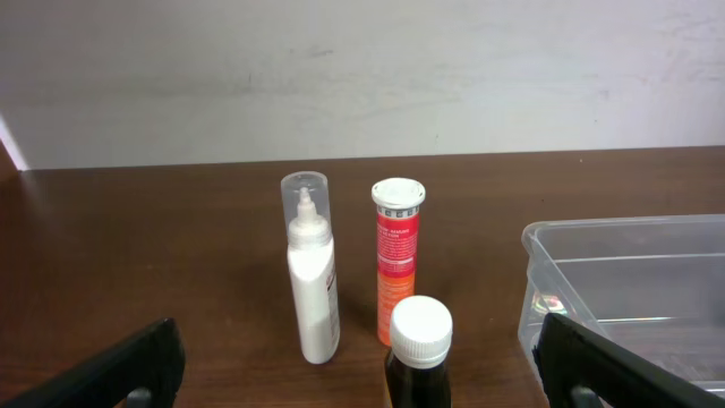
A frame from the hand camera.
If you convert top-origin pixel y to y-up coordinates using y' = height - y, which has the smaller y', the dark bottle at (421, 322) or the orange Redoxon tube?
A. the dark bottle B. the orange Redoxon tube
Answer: A
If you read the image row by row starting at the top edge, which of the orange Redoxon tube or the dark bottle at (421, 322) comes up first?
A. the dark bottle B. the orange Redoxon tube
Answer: B
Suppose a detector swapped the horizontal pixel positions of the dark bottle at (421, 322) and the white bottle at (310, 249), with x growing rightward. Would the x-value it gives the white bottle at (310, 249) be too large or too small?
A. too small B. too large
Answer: B
